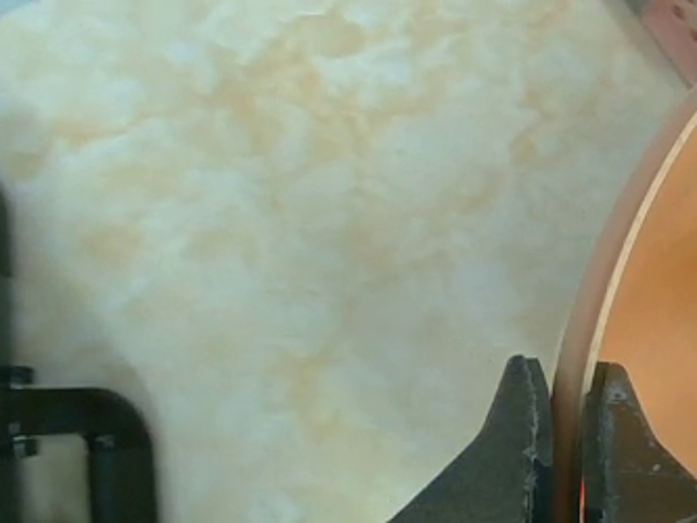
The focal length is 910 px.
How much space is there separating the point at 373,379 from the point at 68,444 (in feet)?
0.40

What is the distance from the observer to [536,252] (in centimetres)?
41.6

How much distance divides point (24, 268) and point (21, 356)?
0.124 feet

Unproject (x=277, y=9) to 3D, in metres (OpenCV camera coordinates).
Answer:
(-0.031, -0.119, 0.448)

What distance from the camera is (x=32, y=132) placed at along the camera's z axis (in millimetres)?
443

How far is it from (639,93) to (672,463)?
1.204ft

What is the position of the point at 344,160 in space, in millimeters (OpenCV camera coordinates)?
(0, -47, 431)

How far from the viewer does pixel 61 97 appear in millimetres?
446

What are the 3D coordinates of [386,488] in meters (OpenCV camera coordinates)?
(0.018, 0.099, 0.401)

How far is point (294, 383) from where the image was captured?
1.353 ft

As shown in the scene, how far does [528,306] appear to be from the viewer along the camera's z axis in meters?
0.41

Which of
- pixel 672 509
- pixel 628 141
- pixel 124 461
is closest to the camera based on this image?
pixel 672 509

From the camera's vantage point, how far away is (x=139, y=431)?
401 mm

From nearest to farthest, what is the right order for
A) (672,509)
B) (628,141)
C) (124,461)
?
(672,509)
(124,461)
(628,141)

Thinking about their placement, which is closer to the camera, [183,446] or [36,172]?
[183,446]

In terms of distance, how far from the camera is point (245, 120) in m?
0.44

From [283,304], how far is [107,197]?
3.55 inches

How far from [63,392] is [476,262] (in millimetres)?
176

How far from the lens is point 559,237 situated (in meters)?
0.42

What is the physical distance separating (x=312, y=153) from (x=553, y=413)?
1.059ft

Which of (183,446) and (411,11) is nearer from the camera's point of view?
(183,446)

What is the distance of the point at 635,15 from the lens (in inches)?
17.15
